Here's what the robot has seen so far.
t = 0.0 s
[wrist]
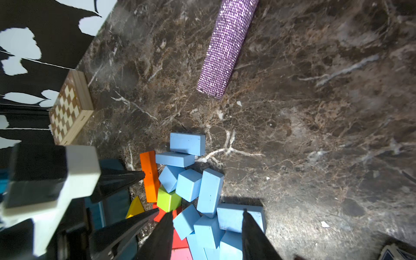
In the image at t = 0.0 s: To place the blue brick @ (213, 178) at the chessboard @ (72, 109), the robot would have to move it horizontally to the left in the image.
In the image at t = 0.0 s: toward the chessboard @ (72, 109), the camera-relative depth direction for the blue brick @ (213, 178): farther
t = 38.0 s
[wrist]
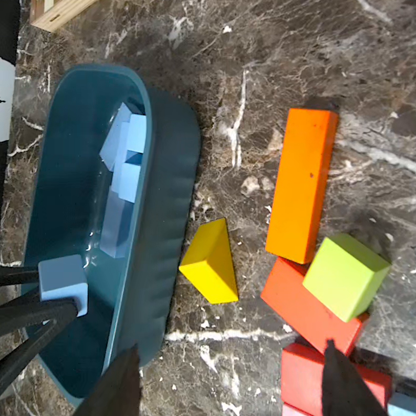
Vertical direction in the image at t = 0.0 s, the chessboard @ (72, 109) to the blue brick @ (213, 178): down.
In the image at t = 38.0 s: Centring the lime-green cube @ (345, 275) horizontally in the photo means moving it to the left.
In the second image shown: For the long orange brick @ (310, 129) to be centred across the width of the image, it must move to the left.
